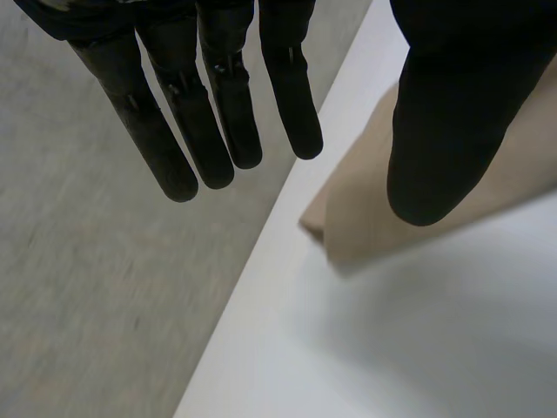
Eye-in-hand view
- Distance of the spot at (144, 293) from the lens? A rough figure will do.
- ~46 cm
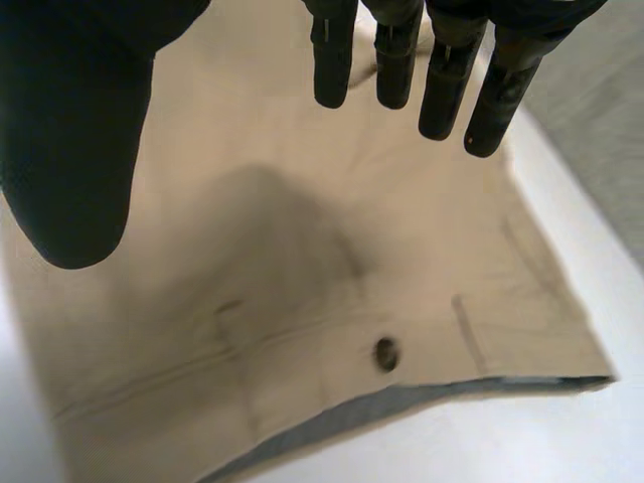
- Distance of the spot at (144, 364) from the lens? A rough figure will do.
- ~15 cm
